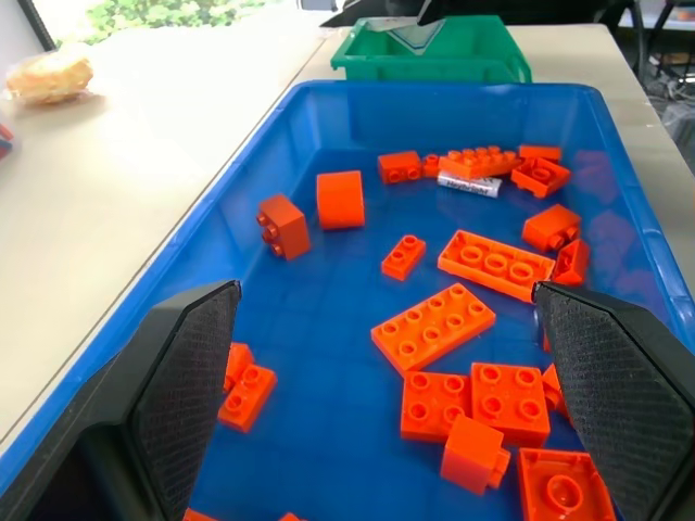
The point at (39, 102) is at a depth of 0.52 meters.
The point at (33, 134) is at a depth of 0.48 meters.
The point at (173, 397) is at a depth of 0.07 meters.
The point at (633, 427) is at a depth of 0.07 meters.
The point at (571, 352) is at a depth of 0.08 meters.
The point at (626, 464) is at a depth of 0.07 meters.
